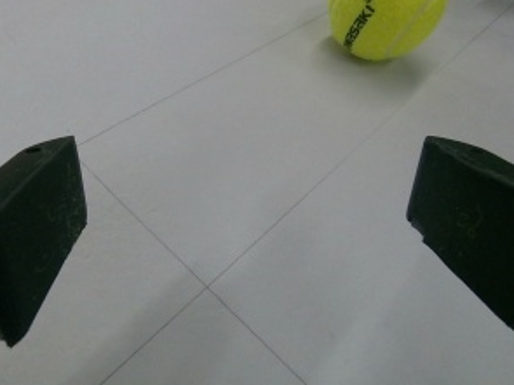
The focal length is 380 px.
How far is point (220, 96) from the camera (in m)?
0.207
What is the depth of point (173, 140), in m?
0.183
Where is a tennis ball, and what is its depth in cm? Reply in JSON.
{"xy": [385, 11], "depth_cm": 20.1}
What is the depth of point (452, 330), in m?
0.138
